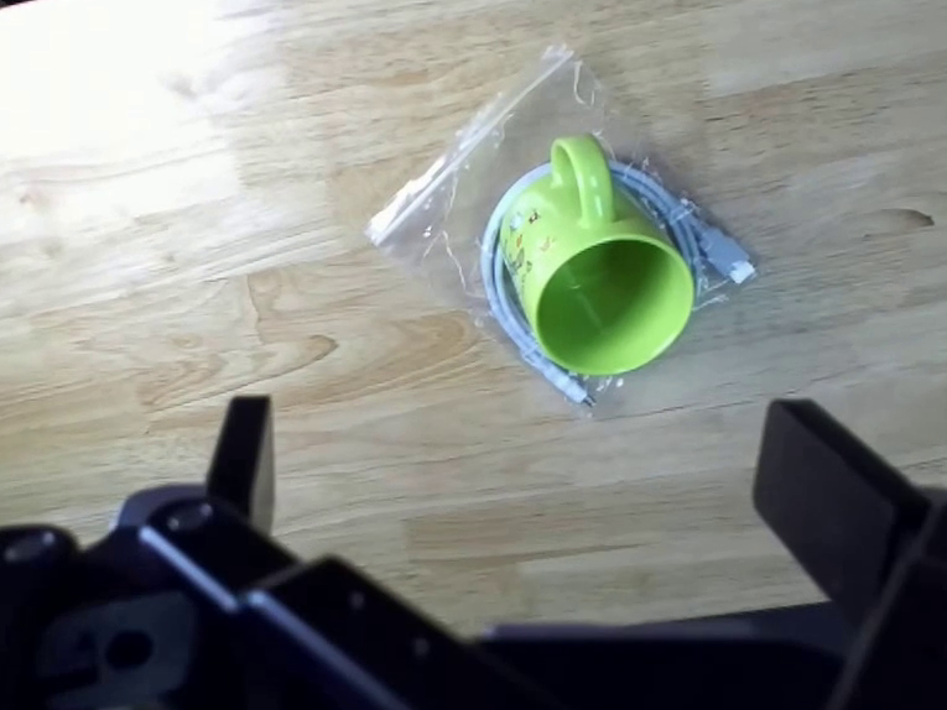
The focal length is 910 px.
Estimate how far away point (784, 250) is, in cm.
56.0
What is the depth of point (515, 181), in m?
0.544
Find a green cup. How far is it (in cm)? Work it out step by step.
Position in the image: (602, 278)
Edges: (527, 188), (652, 357)
Span in the image = sqrt((652 - 527)^2 + (357 - 188)^2) = 210 px
True span ≈ 11.8 cm
Depth = focal length * true span / span in the image = 910 * 11.8 / 210 = 51.1 cm
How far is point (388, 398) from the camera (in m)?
0.619
